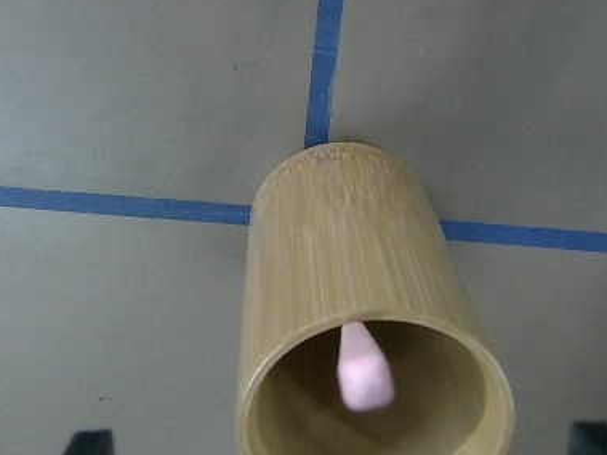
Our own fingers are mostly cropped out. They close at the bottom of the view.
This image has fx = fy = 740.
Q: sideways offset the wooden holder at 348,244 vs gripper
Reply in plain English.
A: The horizontal offset in the image from the tool tip to the wooden holder at 348,244 is 0.9 centimetres to the right.
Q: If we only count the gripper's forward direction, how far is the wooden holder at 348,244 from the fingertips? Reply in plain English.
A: Along the tool axis, the wooden holder at 348,244 sits beyond the tool tip by 8.0 centimetres.
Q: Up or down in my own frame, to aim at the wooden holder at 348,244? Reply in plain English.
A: As shown by the wrist cam, the gripper reaches the wooden holder at 348,244 in aim by moving up.
